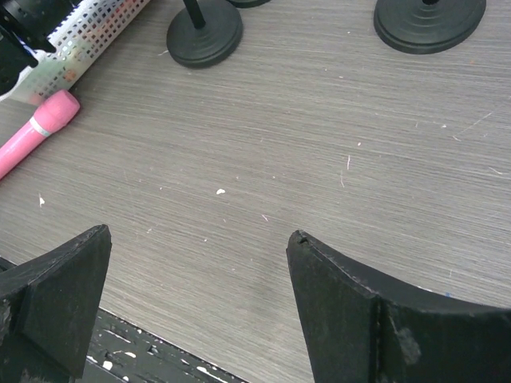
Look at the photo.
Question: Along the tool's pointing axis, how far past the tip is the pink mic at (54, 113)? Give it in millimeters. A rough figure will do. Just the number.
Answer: 336

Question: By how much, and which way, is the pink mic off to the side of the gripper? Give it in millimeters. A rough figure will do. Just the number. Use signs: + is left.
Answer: +216

